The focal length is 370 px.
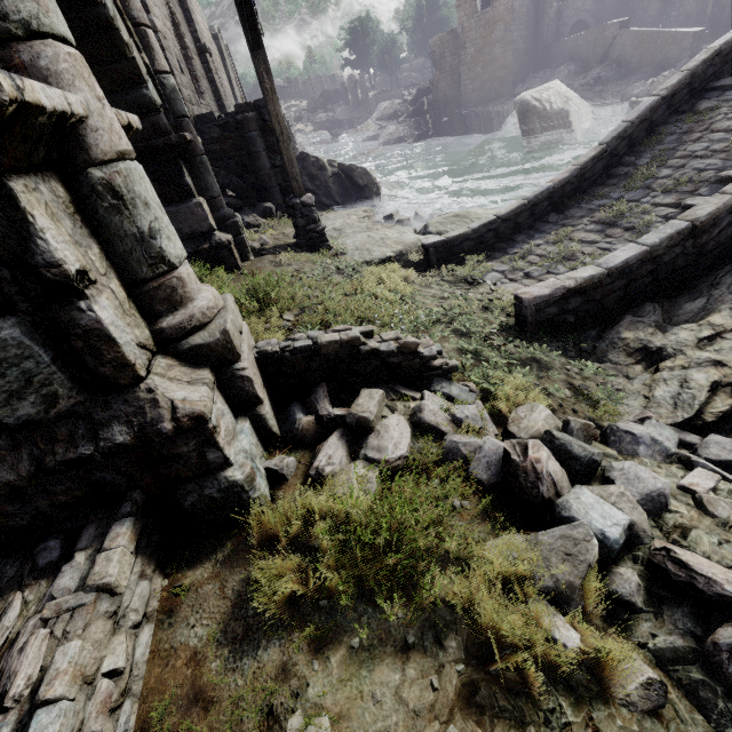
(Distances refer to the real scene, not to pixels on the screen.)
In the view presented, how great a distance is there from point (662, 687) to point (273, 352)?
11.5ft

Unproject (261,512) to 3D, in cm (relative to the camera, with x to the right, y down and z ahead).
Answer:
(-76, 107, 267)

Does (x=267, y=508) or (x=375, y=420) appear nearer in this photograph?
(x=267, y=508)

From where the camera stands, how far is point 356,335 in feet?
12.0

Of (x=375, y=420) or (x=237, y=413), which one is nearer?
(x=237, y=413)

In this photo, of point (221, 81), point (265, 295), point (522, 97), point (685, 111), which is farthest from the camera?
point (522, 97)

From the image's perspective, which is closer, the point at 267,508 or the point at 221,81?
the point at 267,508

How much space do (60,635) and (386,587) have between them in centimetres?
175

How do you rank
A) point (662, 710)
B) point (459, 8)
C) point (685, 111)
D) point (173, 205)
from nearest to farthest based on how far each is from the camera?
1. point (662, 710)
2. point (173, 205)
3. point (685, 111)
4. point (459, 8)

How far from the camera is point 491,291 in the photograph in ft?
23.7

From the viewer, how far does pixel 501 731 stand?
186 centimetres

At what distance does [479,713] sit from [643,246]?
629 centimetres

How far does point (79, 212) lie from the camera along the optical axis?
2.30m

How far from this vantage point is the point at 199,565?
260cm

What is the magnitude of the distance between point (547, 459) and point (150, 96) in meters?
7.47

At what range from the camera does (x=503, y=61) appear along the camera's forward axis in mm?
34812

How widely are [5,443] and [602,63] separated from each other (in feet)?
139

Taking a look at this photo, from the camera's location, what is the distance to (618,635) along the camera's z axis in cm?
231

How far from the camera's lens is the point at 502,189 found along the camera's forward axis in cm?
1911

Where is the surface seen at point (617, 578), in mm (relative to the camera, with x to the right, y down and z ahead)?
(1683, 1422, 2453)

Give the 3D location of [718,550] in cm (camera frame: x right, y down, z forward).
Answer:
(248, 130, 258)

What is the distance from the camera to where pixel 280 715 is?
75.9 inches

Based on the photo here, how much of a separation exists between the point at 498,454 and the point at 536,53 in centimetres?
4776
